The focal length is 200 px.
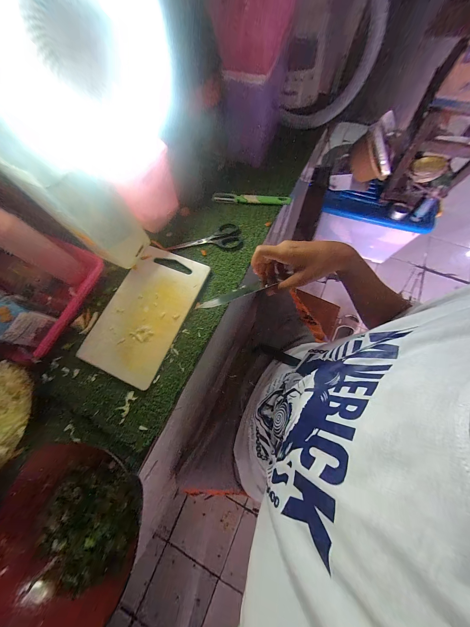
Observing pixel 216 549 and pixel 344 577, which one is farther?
pixel 216 549

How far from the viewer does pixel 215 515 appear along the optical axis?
116.9 centimetres

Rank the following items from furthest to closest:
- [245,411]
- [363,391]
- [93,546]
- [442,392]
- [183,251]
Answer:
[245,411] > [183,251] > [93,546] > [363,391] > [442,392]

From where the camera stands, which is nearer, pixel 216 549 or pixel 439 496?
pixel 439 496

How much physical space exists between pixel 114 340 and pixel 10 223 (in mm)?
224

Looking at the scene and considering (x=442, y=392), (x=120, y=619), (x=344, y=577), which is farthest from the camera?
(x=120, y=619)

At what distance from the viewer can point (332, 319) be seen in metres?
1.18

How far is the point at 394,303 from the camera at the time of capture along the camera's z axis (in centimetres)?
36.8

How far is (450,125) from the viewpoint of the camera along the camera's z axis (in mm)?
1008

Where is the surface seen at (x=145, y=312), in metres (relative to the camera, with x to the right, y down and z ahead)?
(-0.163, -0.002, 0.373)

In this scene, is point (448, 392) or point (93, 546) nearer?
point (448, 392)

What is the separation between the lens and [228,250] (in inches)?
16.49

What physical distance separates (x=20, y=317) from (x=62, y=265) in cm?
10.8

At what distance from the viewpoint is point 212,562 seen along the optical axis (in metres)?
1.09

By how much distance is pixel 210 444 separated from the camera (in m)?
0.61

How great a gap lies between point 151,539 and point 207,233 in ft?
5.19

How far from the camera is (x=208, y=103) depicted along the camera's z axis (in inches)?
16.70

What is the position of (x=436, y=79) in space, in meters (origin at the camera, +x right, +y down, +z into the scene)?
(1.016, -1.183, 1.030)

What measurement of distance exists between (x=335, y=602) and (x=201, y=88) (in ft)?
2.23

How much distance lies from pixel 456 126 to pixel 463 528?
1709 mm

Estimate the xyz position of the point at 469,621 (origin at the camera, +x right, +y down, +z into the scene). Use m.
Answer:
(0.099, 0.129, 0.085)

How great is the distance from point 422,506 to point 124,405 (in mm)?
357

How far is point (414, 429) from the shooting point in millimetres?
141
